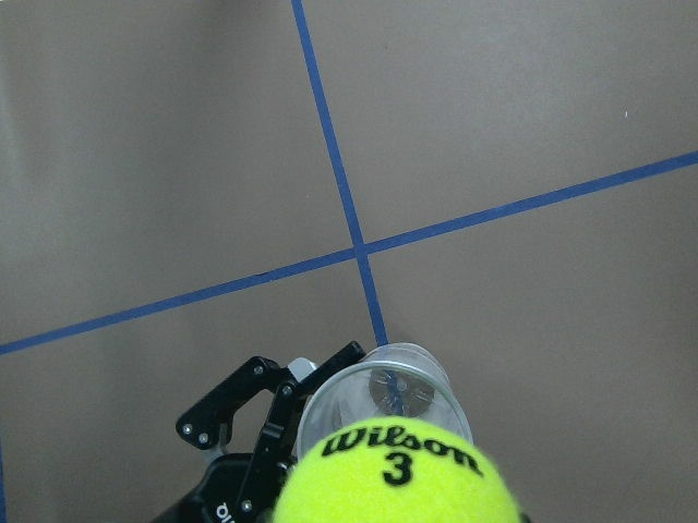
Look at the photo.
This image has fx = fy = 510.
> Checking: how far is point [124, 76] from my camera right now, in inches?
around 21.3 inches
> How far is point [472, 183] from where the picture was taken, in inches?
around 17.6 inches
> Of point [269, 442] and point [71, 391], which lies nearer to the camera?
point [269, 442]
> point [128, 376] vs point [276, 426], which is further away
point [128, 376]
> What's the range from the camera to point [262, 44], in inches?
around 20.1 inches
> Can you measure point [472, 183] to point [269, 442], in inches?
around 11.3 inches
